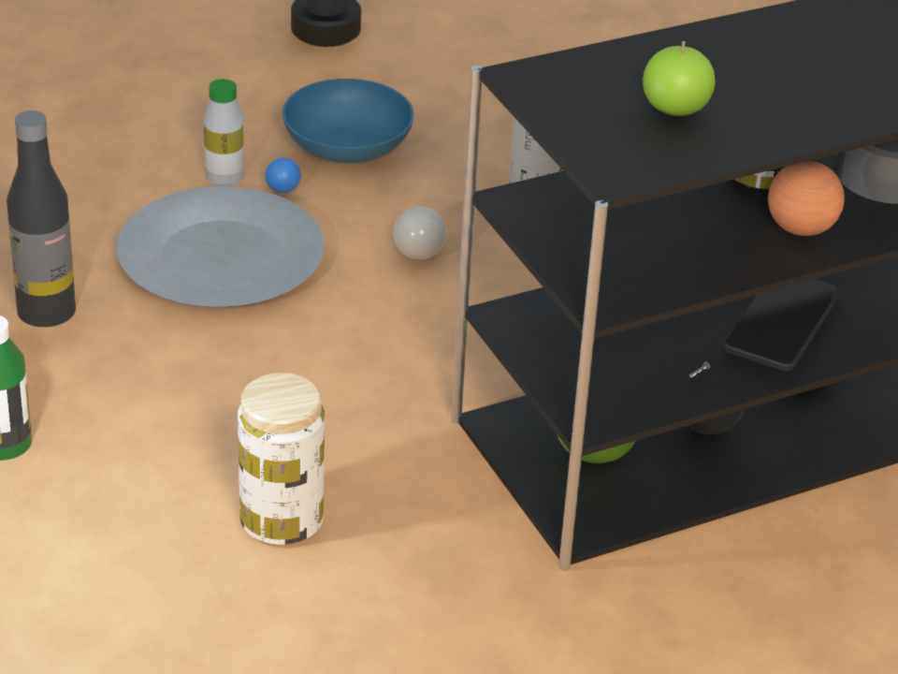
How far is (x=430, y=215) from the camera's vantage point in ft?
7.78

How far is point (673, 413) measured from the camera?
2.00 metres

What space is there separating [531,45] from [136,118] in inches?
19.98

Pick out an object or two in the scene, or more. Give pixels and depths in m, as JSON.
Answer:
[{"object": "jar", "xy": [281, 459], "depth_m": 1.969}, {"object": "ball", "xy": [805, 198], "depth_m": 1.950}]

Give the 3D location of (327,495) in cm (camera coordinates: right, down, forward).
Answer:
(-11.3, 14.9, 209.5)

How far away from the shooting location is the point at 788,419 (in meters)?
2.20

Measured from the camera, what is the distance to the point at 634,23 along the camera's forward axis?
9.257 ft

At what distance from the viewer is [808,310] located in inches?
83.16

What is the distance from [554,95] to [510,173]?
583mm

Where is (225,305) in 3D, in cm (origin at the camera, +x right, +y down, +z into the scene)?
(-22.9, -3.2, 229.3)

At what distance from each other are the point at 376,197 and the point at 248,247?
17.3cm

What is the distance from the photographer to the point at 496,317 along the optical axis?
209.6 centimetres

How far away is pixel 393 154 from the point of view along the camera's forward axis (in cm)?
256.0

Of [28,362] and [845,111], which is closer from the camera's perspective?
[845,111]

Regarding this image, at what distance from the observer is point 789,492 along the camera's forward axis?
6.951ft

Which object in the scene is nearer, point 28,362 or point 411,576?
point 411,576

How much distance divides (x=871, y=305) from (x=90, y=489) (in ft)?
2.49

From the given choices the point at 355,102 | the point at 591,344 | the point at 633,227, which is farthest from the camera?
the point at 355,102
